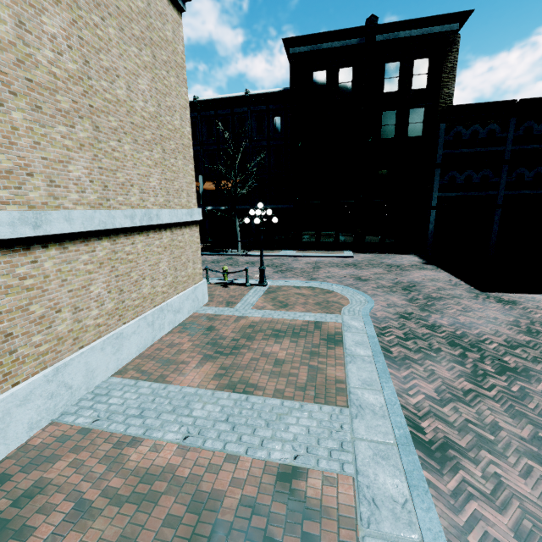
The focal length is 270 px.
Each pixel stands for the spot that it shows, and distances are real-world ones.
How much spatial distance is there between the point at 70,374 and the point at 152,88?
7092 mm

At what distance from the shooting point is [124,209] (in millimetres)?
6289

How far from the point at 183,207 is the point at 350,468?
799cm

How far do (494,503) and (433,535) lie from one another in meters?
1.12

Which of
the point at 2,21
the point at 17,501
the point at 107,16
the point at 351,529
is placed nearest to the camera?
the point at 351,529

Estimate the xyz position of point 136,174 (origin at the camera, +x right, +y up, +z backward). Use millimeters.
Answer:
(-3301, 2364, -6664)

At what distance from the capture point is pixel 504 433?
4363 mm

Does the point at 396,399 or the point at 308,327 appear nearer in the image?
the point at 396,399

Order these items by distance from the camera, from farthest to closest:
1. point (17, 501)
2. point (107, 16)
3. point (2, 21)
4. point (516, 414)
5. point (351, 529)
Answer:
point (107, 16), point (516, 414), point (2, 21), point (17, 501), point (351, 529)

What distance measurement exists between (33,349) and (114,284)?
1952 mm

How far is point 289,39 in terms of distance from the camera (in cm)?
1894

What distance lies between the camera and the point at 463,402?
16.6 feet

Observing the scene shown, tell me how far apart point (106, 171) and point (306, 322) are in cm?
650

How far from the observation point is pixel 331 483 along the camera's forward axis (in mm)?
3508

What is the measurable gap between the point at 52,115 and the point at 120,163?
5.10 ft

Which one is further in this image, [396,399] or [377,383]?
[377,383]

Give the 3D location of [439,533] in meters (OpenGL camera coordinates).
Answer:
(1.81, -2.83, -2.92)

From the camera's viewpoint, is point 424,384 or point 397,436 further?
point 424,384

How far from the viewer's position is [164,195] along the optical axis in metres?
7.80

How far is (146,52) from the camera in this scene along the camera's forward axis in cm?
686

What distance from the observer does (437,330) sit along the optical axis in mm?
7965

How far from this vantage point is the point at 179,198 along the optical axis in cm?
853

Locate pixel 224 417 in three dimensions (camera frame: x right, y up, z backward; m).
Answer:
(-0.79, -2.50, -4.62)
